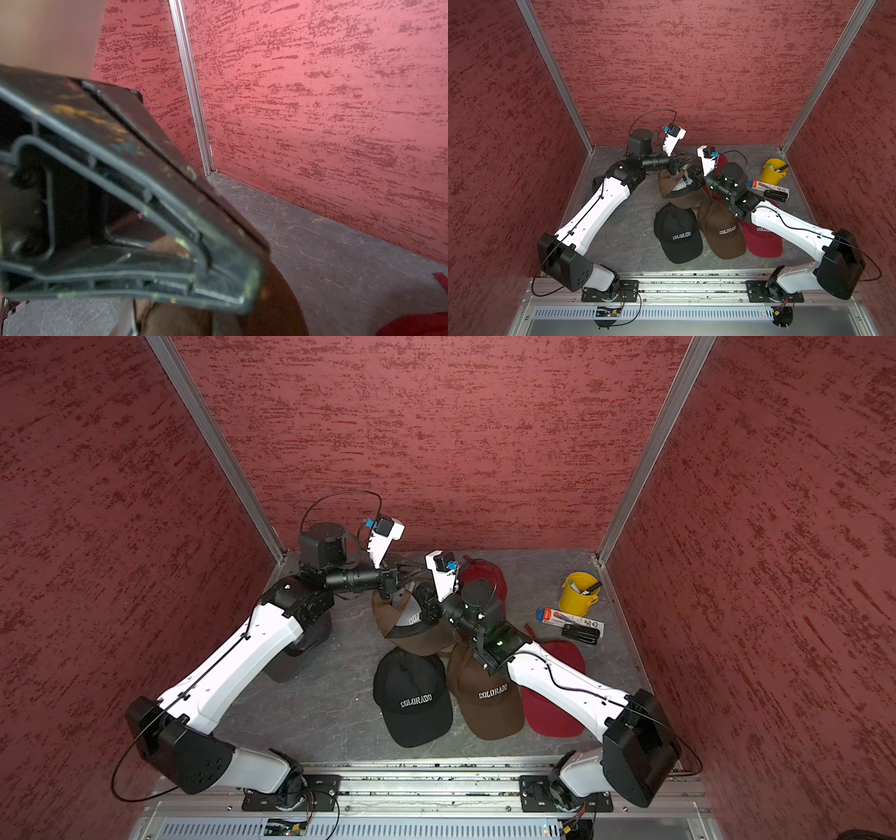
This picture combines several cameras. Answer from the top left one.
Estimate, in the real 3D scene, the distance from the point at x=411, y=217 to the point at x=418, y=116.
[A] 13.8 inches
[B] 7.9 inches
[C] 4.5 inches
[B] 7.9 inches
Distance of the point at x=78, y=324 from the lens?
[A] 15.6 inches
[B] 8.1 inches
[A] 15.6 inches
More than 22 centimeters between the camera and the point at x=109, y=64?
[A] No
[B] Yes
[B] Yes
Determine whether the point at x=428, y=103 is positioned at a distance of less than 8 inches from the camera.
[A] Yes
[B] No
[B] No
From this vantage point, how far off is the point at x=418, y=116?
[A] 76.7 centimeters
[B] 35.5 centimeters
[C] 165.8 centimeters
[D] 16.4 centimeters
[B] 35.5 centimeters
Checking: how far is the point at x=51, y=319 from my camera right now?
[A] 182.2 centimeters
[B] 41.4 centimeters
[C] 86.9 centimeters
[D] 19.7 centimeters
[B] 41.4 centimeters
